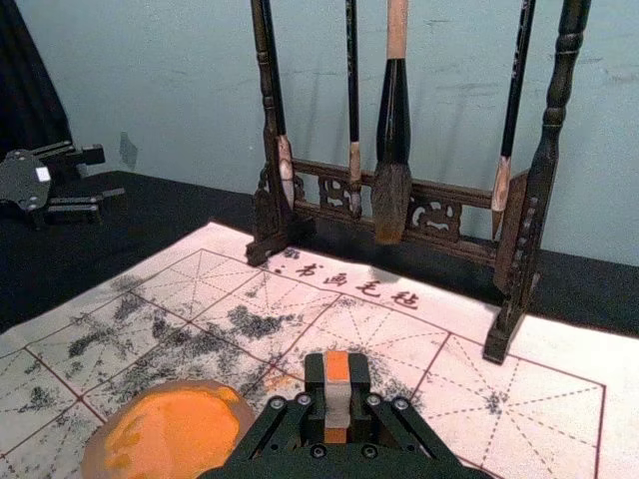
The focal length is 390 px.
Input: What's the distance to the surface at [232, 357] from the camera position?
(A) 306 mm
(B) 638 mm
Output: A
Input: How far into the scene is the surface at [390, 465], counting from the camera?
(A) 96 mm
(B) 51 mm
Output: A
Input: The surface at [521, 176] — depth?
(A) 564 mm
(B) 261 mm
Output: B
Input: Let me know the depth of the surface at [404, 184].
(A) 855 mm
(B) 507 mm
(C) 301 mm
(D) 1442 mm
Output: C
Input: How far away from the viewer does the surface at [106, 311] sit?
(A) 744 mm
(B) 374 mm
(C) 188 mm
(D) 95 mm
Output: B
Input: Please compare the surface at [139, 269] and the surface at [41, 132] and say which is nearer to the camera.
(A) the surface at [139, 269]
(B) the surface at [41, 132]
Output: A
